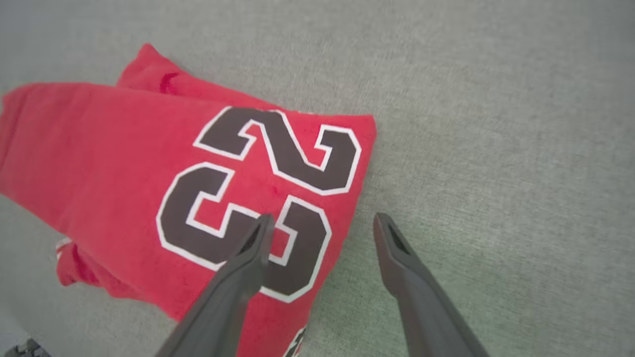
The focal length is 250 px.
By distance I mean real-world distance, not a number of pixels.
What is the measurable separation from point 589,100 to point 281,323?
8.71 inches

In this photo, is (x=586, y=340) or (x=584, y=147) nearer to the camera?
(x=586, y=340)

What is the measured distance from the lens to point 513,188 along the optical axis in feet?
0.448

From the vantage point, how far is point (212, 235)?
10.8cm

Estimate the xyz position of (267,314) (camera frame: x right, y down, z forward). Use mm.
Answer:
(-20, 57, 102)

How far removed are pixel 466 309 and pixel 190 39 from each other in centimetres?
27.9

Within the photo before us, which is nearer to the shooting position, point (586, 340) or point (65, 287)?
point (586, 340)

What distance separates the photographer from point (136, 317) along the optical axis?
16.5 cm

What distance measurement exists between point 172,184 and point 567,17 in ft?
0.933

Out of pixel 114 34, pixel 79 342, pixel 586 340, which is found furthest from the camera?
pixel 114 34

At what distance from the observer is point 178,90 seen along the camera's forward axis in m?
0.162

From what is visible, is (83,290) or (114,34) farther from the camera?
(114,34)

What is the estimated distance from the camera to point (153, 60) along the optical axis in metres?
0.175

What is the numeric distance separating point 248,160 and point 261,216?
0.031 metres

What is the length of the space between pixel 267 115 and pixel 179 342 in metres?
0.107

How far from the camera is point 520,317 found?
0.121 m

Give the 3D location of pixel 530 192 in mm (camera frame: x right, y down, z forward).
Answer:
(120, 8, 135)

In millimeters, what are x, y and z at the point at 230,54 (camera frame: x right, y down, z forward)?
(-68, -100, 195)

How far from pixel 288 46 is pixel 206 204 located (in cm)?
13.9

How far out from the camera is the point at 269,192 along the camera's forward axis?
0.376 ft

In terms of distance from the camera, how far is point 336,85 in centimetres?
17.1

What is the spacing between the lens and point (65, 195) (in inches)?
5.10

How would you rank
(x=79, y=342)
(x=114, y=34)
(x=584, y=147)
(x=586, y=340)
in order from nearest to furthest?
(x=586, y=340)
(x=584, y=147)
(x=79, y=342)
(x=114, y=34)
